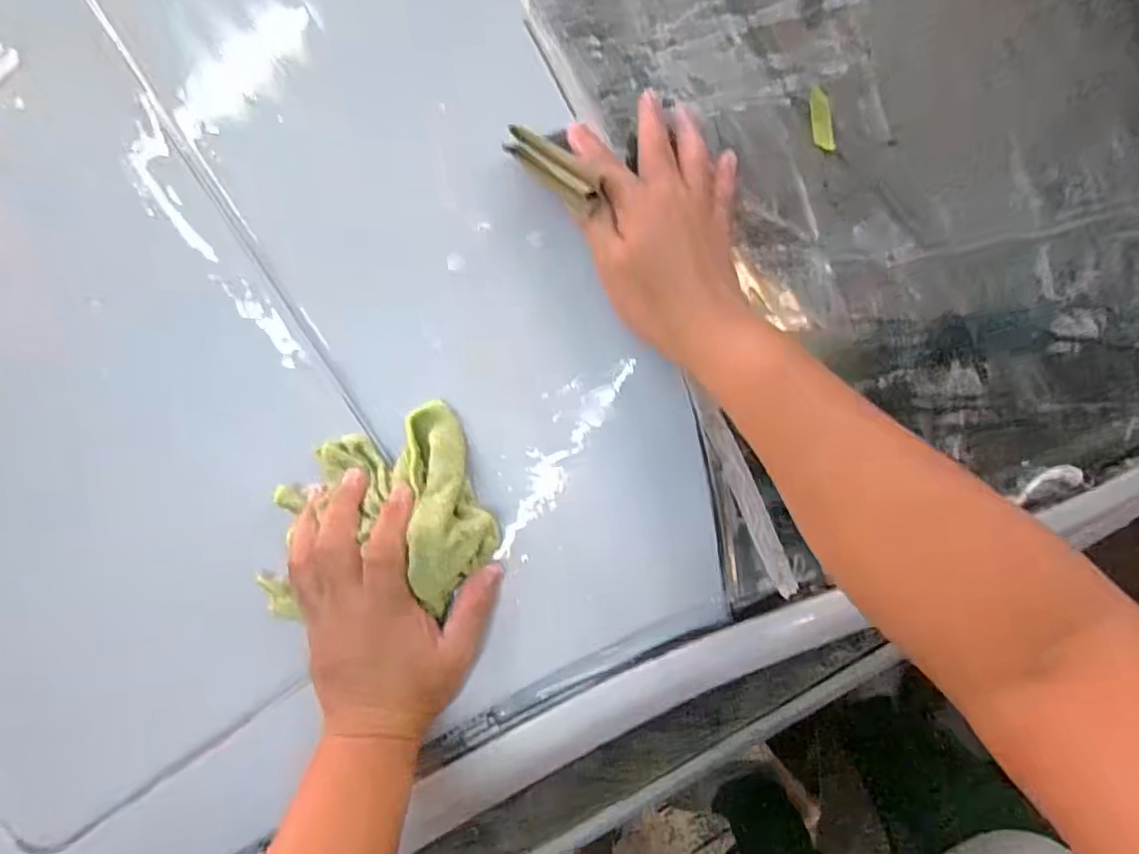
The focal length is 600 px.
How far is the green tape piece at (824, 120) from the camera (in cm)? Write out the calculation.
Opposite edges: (816, 85), (825, 153)
Physical span ~ 5.4 cm
Span in the image = sqrt((825 - 816)**2 + (153 - 85)**2) = 69 px
Distance from the camera = focal length * physical span / span in the image = 600 * 5.4 / 69 = 47.0 cm
